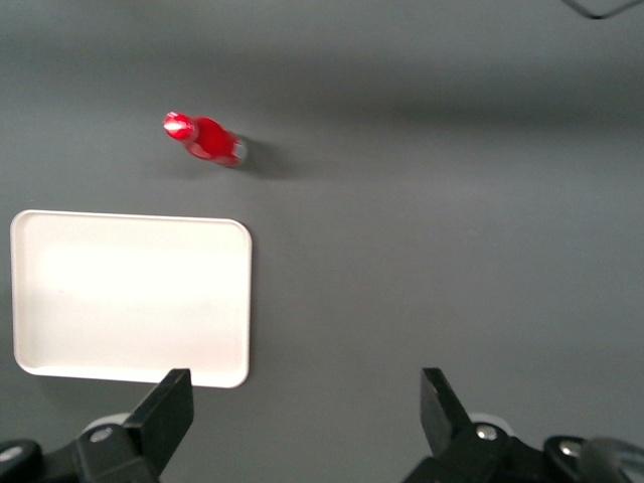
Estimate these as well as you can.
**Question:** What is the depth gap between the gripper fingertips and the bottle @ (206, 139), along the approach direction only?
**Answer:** About 0.32 m.

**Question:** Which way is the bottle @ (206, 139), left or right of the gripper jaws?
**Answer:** I'd say left.

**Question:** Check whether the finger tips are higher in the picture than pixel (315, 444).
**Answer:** Yes.

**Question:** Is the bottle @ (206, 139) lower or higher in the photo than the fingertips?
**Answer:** The bottle @ (206, 139) is higher in the photo.

